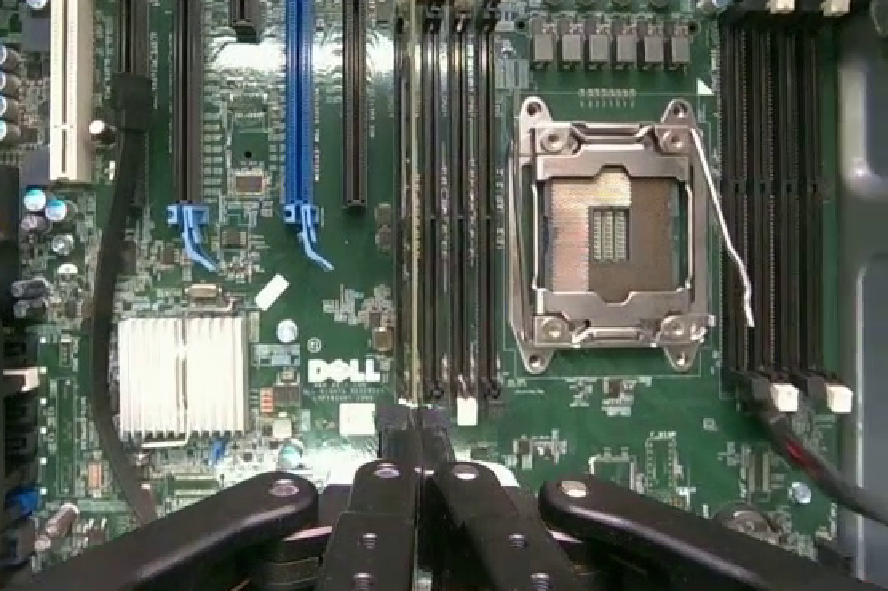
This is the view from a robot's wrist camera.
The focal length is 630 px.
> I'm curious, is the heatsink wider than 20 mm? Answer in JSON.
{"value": true}
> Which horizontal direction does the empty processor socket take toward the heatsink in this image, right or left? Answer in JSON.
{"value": "left"}
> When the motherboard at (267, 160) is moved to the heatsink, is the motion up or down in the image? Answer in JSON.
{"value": "down"}
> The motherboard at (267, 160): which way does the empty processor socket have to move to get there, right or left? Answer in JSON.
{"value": "left"}
